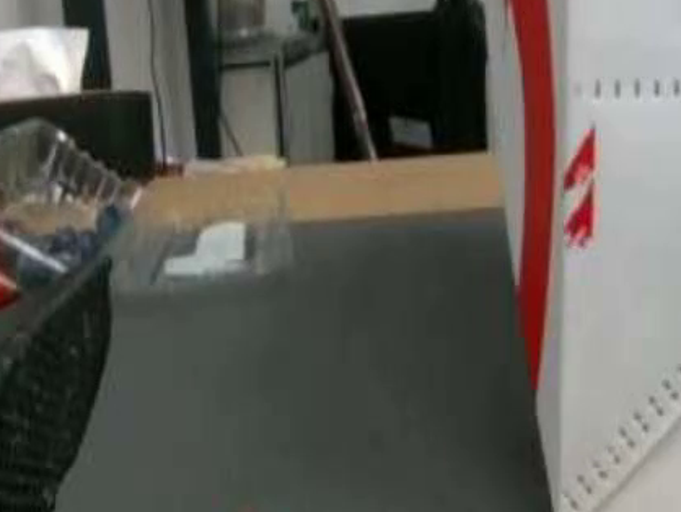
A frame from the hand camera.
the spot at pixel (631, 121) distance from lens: 0.198 m.
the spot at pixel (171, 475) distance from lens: 0.297 m.
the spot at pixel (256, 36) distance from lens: 1.892 m.
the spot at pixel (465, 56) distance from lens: 2.215 m.
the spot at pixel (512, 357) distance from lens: 0.365 m.
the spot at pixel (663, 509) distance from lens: 0.216 m.
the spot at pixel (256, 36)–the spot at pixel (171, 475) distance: 1.664 m.
